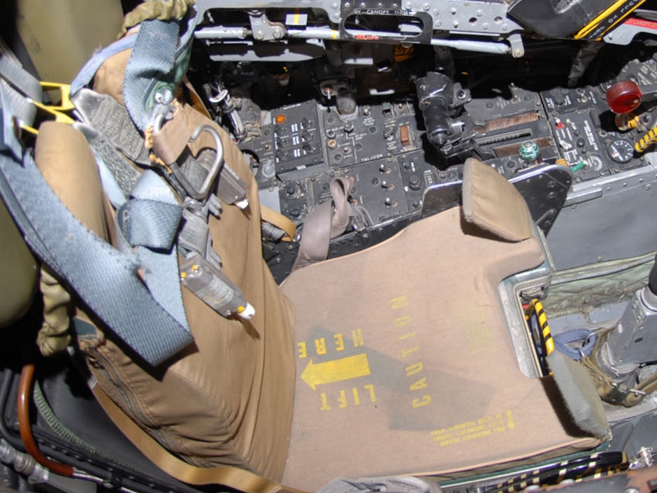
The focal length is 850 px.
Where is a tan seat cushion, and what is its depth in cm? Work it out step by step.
Position in the image: (223, 354)
Edge pixels: (72, 128), (270, 477)
Size in pixels = √((270 - 72)² + (477 - 128)²) = 401 px
Real size ≈ 43.2 cm
Depth = focal length · real size / size in pixels = 850 · 43.2 / 401 = 91.6 cm
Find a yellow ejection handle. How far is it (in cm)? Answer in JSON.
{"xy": [628, 2], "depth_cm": 118.4}
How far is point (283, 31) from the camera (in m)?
1.209
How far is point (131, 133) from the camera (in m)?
0.864
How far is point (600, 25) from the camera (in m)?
1.201
